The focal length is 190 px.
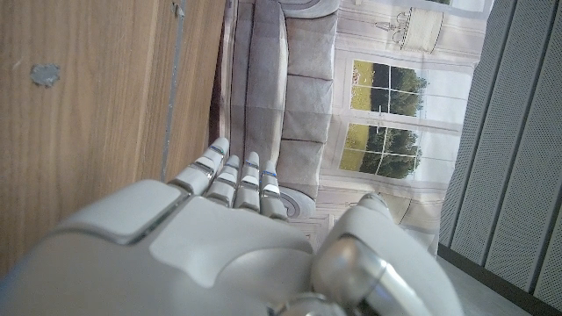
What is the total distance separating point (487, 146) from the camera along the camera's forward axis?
1.174 metres

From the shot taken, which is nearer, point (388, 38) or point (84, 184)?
point (84, 184)

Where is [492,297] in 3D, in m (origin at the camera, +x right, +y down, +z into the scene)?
(1.082, 0.635, 1.013)

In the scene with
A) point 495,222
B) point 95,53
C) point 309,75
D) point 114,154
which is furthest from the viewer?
point 495,222

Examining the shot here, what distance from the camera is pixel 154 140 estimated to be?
0.338 metres

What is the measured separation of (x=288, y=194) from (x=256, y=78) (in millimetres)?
358

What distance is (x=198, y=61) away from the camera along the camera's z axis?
0.463 metres

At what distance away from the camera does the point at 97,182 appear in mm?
230

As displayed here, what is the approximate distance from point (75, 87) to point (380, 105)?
0.680 m

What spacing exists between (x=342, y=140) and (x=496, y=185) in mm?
1125

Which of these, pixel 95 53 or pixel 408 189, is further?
pixel 408 189

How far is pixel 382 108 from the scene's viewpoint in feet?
2.049

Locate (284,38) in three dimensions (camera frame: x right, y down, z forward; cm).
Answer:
(0.2, -35.8, 59.7)

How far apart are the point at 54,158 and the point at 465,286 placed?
160.0 cm

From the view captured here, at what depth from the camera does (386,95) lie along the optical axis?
628 millimetres

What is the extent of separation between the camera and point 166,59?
0.325 metres

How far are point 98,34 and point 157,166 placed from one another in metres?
0.213

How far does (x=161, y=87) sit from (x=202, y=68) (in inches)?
7.71

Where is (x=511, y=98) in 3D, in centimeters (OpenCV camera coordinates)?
(129.9, -34.8, 111.3)

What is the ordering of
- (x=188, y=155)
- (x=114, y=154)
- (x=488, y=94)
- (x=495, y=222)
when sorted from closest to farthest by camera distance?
(x=114, y=154) < (x=188, y=155) < (x=495, y=222) < (x=488, y=94)

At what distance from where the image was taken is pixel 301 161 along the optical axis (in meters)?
0.666

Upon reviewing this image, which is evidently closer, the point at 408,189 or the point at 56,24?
the point at 56,24

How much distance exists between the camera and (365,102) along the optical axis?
2.034 ft
